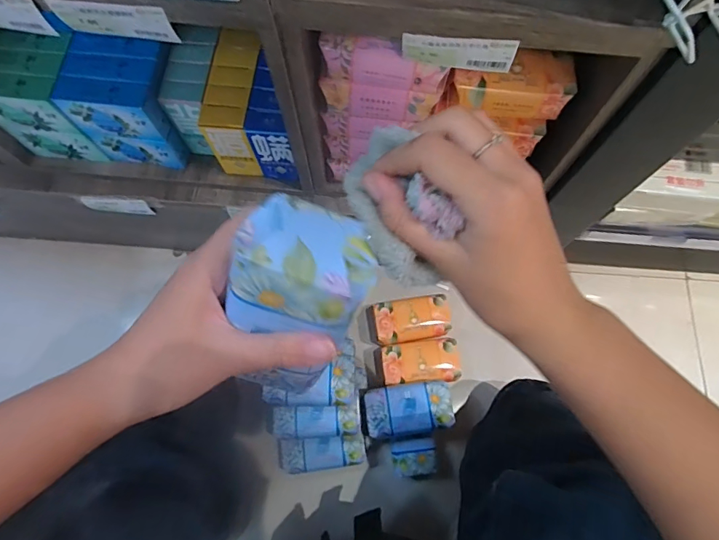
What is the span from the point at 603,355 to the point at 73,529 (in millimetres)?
298

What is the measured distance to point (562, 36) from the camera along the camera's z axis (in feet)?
1.051

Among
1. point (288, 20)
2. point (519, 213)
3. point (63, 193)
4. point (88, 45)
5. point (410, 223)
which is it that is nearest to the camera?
point (519, 213)

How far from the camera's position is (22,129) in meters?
0.571

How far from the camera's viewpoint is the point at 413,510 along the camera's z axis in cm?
68.2

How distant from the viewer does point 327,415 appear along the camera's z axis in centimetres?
63.3

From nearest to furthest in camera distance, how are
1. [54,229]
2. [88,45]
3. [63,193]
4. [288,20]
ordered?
[288,20]
[88,45]
[63,193]
[54,229]

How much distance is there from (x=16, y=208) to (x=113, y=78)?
1.249 feet

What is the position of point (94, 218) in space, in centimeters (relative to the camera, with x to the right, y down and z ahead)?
(-44.9, -8.8, 77.3)

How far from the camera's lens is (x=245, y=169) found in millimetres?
596

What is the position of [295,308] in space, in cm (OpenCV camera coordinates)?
(-3.0, 1.8, 21.4)

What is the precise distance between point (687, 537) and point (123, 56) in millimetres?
643

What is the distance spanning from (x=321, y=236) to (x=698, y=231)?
67.6cm

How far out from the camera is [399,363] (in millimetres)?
705

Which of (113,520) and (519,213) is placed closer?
(519,213)

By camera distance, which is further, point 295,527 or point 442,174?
point 295,527

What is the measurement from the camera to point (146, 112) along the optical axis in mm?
512

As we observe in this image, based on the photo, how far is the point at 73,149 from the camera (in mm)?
594

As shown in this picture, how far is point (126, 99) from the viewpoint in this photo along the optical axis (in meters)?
0.501

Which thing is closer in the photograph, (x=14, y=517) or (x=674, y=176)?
(x=14, y=517)

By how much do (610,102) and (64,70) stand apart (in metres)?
0.577

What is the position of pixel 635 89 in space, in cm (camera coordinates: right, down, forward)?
(23.5, -15.3, 36.7)

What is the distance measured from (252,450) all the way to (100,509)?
43.1 centimetres
